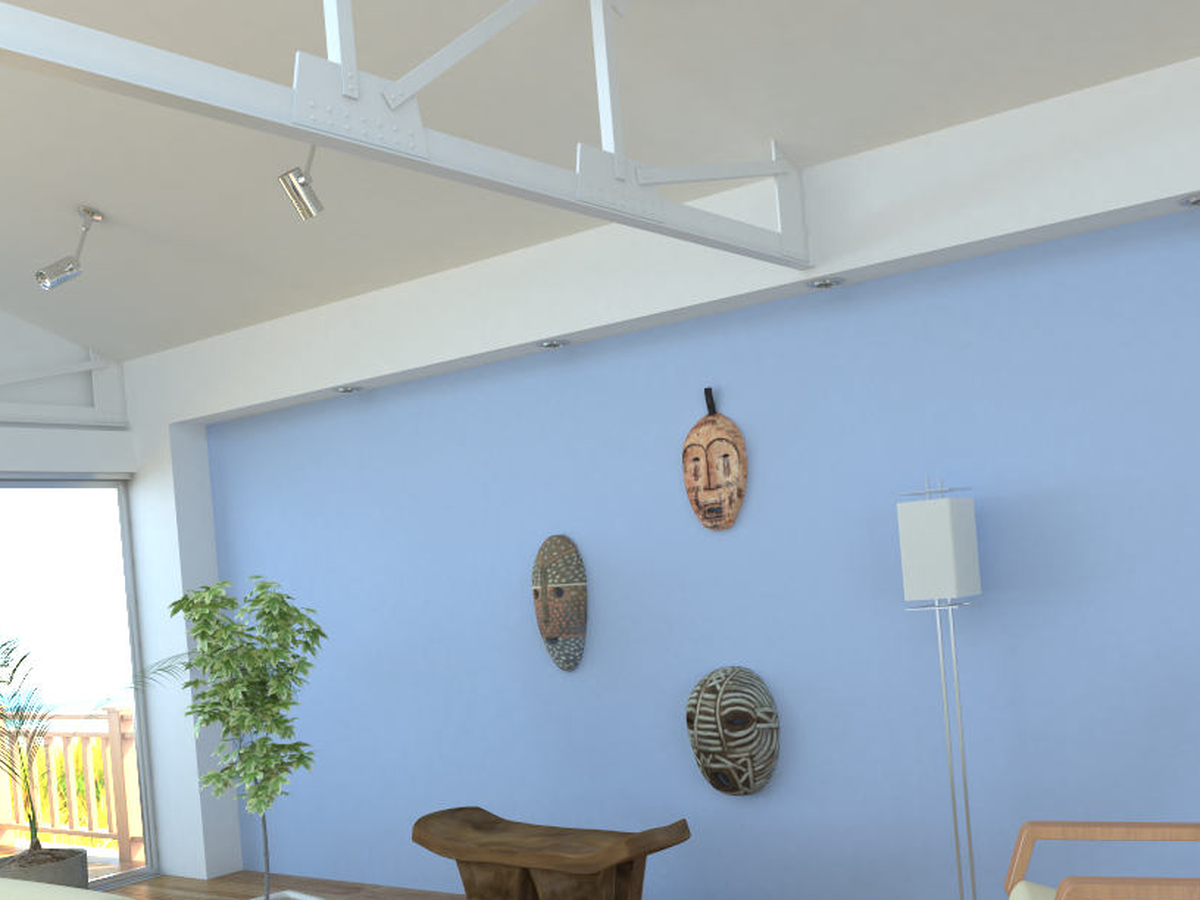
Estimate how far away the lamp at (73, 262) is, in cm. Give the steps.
Endpoints: (97, 210), (45, 290)
Physical size ≈ 36.8 cm
Size in the image = √((97 − 45)² + (290 − 210)²) = 95 px
Focal length ≈ 1300 px
Distance from the camera = focal length × physical size ÷ size in the image = 1300 × 36.8 ÷ 95 = 503.6 cm
